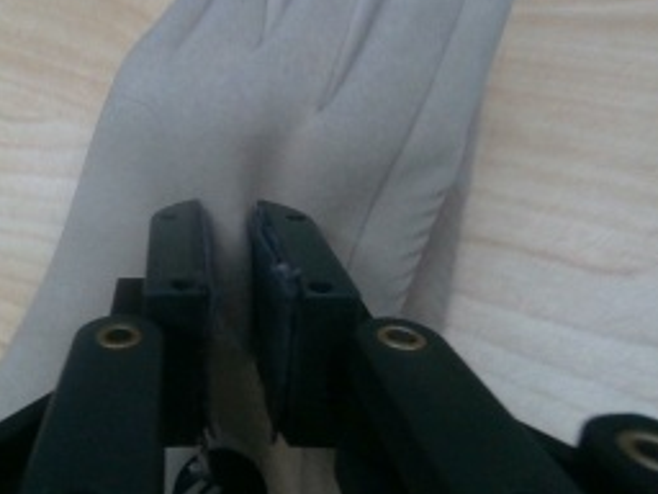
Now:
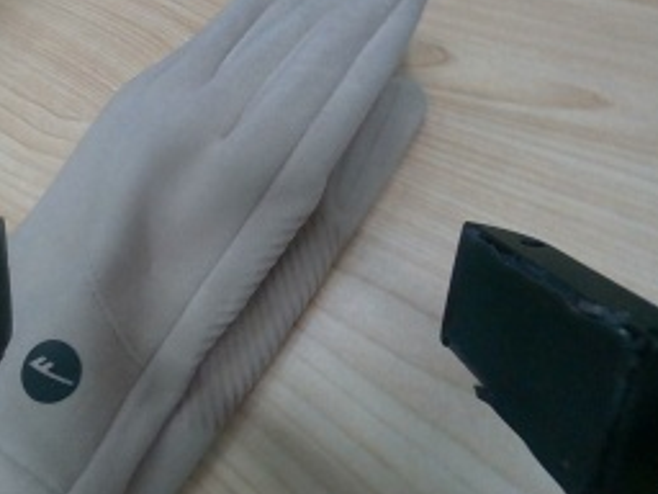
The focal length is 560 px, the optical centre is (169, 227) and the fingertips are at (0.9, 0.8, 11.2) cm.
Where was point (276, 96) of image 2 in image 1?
[387, 38]
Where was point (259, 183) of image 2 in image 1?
[385, 160]
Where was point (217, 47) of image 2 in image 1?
out of view
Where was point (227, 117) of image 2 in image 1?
[319, 76]
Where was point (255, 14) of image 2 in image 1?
out of view
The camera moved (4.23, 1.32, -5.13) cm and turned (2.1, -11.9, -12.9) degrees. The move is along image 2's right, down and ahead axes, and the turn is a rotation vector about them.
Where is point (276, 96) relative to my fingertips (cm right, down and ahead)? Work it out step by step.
Match in image 1: (387, 38)
Lens distortion: small
With the camera's turn undone = (387, 38) rotated by (-2.1, 11.9, 12.9) degrees = (571, 112)
Shift in x = 571 − 276 = 295 px
Pixels from centre = 571 − 169 = 402 px
Depth = (focal length × move right − pixels from centre × move ahead) ÷ shift = (560 × 4.23 − 402 × (-5.13)) ÷ 295 = (2368.8 − (-2062.26)) ÷ 295 = 4431.06 ÷ 295 = 15.0 cm
Right of the camera = (x − centre x) × depth ÷ focal length = (276 − 169) × 15.0 ÷ 560 = 2.9 cm
Down from the camera = (y − centre y) × depth ÷ focal length = (96 − 227) × 15.0 ÷ 560 = -3.5 cm
From the fingertips = (right, down, depth) − fingertips = (2.9, -3.5, 15.0) − (0.9, 0.8, 11.2) = (2.0, -4.3, 3.8) cm
Would closing now pinch that exact spot? no
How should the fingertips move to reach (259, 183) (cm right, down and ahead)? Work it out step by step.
Match in image 1: (385, 160)
Lens distortion: small
With the camera's turn undone = (385, 160) rotated by (-2.1, 11.9, 12.9) degrees = (540, 244)
Shift in x = 540 − 259 = 281 px
Pixels from centre = 540 − 169 = 371 px
Depth = (focal length × move right − pixels from centre × move ahead) ÷ shift = (560 × 4.23 − 371 × (-5.13)) ÷ 281 = (2368.8 − (-1903.23)) ÷ 281 = 4272.03 ÷ 281 = 15.2 cm
Right of the camera = (x − centre x) × depth ÷ focal length = (259 − 169) × 15.2 ÷ 560 = 2.4 cm
Down from the camera = (y − centre y) × depth ÷ focal length = (183 − 227) × 15.2 ÷ 560 = -1.2 cm
From the fingertips = (right, down, depth) − fingertips = (2.4, -1.2, 15.2) − (0.9, 0.8, 11.2) = (1.5, -2.0, 4.0) cm
Would closing now pinch that exact spot? no
